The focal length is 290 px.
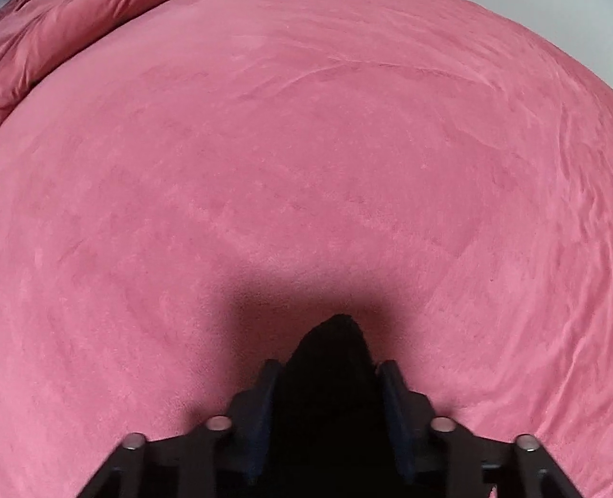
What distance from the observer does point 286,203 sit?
0.559ft

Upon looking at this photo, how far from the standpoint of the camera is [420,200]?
17.1 centimetres

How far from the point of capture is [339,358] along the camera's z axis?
109 millimetres

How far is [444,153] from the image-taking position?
19.0 centimetres

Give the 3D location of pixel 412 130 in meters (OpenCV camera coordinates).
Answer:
(0.077, -0.092, 0.200)

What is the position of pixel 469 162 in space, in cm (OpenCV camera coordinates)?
(11.7, -6.8, 18.8)

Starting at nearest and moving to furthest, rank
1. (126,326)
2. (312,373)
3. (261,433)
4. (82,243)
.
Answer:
1. (261,433)
2. (312,373)
3. (126,326)
4. (82,243)

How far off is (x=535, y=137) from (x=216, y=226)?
297mm

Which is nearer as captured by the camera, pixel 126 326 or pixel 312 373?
pixel 312 373

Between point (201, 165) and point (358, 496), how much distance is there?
0.658ft

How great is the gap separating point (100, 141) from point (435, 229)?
0.294m

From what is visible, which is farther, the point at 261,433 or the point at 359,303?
the point at 359,303

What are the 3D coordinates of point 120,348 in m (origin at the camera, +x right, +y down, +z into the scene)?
(-0.107, 0.051, 0.135)

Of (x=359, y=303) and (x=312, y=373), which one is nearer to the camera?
(x=312, y=373)

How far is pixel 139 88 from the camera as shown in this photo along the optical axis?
0.254 meters

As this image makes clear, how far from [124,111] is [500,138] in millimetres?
352

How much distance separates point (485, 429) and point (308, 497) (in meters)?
0.105

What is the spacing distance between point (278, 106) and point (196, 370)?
19.2 cm

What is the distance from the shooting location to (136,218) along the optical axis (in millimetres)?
172

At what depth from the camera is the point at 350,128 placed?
0.199 m

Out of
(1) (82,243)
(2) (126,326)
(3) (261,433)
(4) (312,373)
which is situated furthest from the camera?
(1) (82,243)

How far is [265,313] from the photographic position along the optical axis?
5.59 inches

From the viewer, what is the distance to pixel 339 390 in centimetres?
9.9
